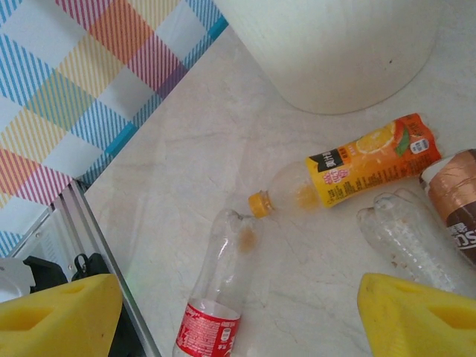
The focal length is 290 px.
Query: Straight-line from the fingertips, is the capless red-labelled bottle @ [219, 290] at most 20 cm away?
a: Yes
b: No
Result: b
Query: The capless red-labelled bottle @ [219, 290] is the destination. Which way should the orange-labelled bottle @ [357, 167] be pushed: left or right?
a: right
b: left
Result: b
Query: Which vertical direction in the frame gets the orange-labelled bottle @ [357, 167] over to the capless red-labelled bottle @ [219, 290]?
a: up
b: down
Result: b
